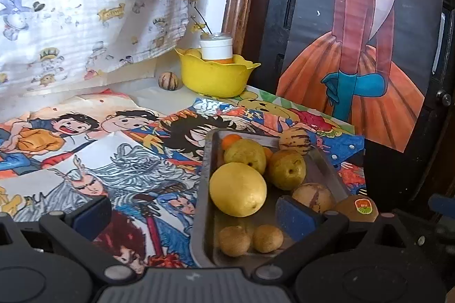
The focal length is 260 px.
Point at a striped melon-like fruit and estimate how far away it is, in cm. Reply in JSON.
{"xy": [294, 139], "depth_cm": 38.1}
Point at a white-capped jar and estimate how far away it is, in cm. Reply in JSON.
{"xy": [215, 45], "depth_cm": 59.2}
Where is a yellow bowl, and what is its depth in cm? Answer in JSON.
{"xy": [217, 79], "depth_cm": 60.0}
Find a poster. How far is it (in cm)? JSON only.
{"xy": [362, 47], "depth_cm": 74.4}
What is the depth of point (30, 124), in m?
0.352
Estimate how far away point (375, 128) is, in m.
0.807
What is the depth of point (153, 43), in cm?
55.9
